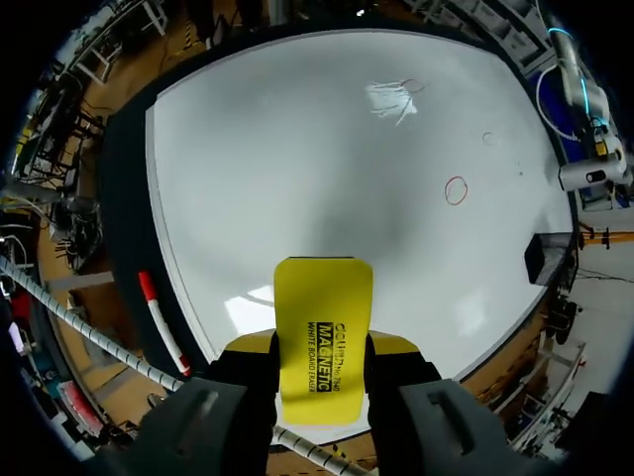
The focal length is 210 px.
Input: What's the distance from my viewpoint to the marker seen at (161, 322)?
A) 17.6 inches B) 11.4 inches C) 7.4 inches
Output: C) 7.4 inches
Input: Determine the distance from the eraser seen at (322, 337) to the marker seen at (161, 322).
A) 63.7 inches B) 17.3 inches C) 33.2 inches D) 9.0 inches
Output: D) 9.0 inches
Input: please estimate depth for the point at (193, 251)
A) 32.8 inches B) 7.8 inches C) 16.0 inches
Output: B) 7.8 inches
Input: What is the direct line distance between the red circle seen at (455, 189) and the point at (204, 203)?
A) 5.0 inches B) 7.6 inches C) 17.9 inches D) 11.7 inches
Output: D) 11.7 inches
Input: How much deeper does the red circle seen at (455, 189) sit in the image than the eraser seen at (322, 337)?
A) 1.2 inches B) 2.5 inches C) 5.0 inches D) 0.6 inches
Output: C) 5.0 inches
Input: Can you tell how far the point at (204, 203) is from the camera?
A) 15.4 inches B) 7.8 inches C) 30.5 inches
Output: B) 7.8 inches
Input: Give me the depth of the point at (264, 254).
A) 8.0 inches B) 5.7 inches
Output: A) 8.0 inches
